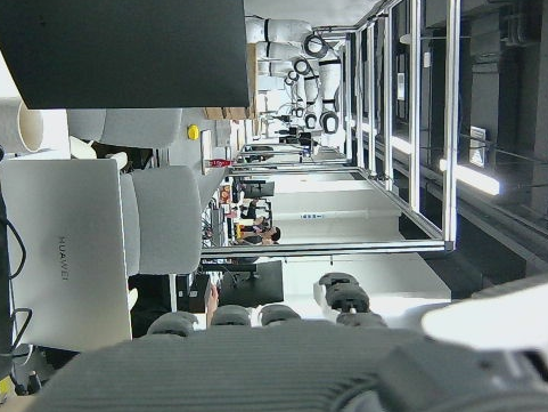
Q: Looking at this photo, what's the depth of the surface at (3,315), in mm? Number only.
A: 750
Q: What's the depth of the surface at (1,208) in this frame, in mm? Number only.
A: 744
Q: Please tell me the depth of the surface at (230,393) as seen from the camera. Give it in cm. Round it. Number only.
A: 9
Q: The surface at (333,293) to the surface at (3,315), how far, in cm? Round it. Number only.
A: 65
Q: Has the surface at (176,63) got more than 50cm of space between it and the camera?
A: Yes.
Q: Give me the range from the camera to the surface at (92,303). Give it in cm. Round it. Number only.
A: 81
